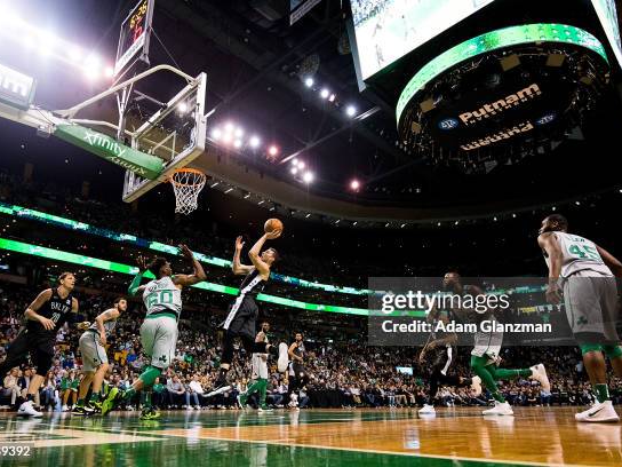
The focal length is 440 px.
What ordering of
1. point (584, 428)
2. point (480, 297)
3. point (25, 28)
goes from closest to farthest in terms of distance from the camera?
1. point (584, 428)
2. point (480, 297)
3. point (25, 28)

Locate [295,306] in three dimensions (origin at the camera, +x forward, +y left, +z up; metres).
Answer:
(32.24, 1.14, -5.35)

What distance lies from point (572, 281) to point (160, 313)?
3.96m

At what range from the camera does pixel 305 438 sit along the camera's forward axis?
270cm

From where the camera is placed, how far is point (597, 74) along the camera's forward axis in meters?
8.52

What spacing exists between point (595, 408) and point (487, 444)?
2.21 m

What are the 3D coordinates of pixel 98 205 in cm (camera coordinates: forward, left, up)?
(2335, 1139, 150)

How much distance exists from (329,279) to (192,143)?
27.2 metres

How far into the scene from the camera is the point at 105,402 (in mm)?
5408

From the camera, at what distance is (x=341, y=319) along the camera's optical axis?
117 ft

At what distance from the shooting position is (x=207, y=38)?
51.4 ft

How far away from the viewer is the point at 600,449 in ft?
6.28

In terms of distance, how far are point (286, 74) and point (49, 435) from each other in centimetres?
1658

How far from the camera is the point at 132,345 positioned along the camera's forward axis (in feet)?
57.0

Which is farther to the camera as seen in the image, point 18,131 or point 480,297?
point 18,131

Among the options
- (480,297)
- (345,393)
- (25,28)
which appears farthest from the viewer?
(345,393)

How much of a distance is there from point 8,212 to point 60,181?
187 inches

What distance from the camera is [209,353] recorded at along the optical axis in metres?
20.5

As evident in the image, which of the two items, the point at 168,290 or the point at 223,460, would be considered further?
the point at 168,290

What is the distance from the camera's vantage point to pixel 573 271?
3727 mm

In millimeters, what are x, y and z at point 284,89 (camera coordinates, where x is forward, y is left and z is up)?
(19345, 1191, 6345)

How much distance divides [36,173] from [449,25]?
22.9 meters

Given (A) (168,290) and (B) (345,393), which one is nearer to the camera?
(A) (168,290)
